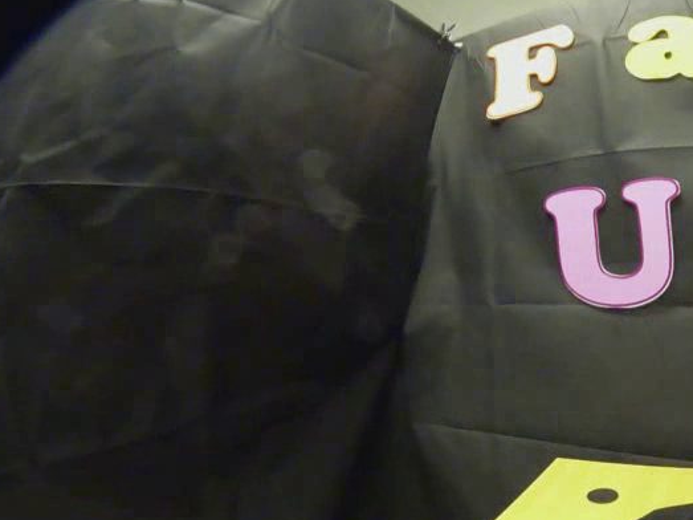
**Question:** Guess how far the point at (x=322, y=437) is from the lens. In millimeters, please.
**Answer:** 735 millimeters.

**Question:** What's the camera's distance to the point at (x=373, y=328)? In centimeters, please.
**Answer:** 89.2 centimeters.

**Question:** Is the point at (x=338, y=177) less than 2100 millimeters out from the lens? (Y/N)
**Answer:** Y.

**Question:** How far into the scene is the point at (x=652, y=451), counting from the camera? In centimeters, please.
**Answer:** 54.8 centimeters.

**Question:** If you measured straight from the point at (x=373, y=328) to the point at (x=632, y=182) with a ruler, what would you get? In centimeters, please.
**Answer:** 63.8 centimeters.

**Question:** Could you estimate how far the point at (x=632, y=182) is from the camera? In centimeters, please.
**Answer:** 67.9 centimeters.

